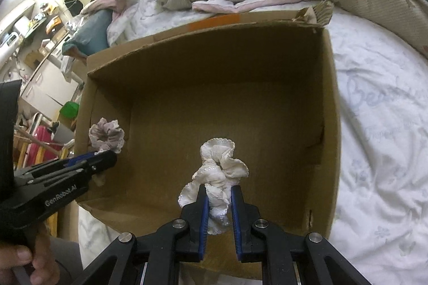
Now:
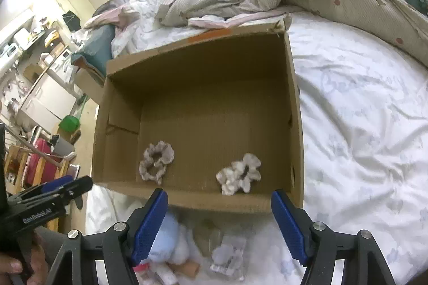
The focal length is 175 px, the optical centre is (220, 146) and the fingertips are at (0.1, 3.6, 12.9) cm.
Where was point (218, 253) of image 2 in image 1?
out of view
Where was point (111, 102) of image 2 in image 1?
[93, 104]
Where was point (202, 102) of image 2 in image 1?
[202, 107]
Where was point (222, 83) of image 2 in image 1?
[229, 83]
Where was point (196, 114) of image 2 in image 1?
[195, 121]
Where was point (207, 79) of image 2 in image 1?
[211, 78]
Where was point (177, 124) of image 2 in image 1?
[171, 131]
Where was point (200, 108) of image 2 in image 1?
[200, 113]
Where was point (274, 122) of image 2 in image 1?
[292, 143]
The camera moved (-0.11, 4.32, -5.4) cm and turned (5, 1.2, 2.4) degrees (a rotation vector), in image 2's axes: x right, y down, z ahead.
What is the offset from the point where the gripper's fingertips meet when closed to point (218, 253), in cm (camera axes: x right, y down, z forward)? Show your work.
In image 1: out of view, so can't triangulate
Depth ≈ 18.8 cm
Right of the camera ≈ -0.3 cm
Down from the camera ≈ 13.2 cm
Offset = (right, down, depth) - fingertips = (-0.3, 13.2, 18.8) - (0.1, 3.6, 12.9) = (-0.4, 9.6, 5.9) cm
Between the fingers? no
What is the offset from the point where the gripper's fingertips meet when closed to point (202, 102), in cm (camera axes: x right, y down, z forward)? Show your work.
In image 1: (202, 107)
Lens distortion: small
Corrected for the turn = (202, 107) rotated by (-5, -1.2, -2.4) degrees = (197, 124)
Parallax in y = 124 - 102 = 22 px
Pixels from centre = 124 - 146 = -22 px
Depth = (focal length × move down - pixels from centre × move ahead) / parallax = (175 × 4.32 - (-22) × (-5.4)) / 22 = (756 - 118.8) / 22 = 637.2 / 22 = 29.0 cm
Right of the camera ≈ -3.1 cm
Down from the camera ≈ -7.5 cm
Offset = (right, down, depth) - fingertips = (-3.1, -7.5, 29.0) - (0.1, 3.6, 12.9) = (-3.2, -11.1, 16.1) cm
Between the fingers? no
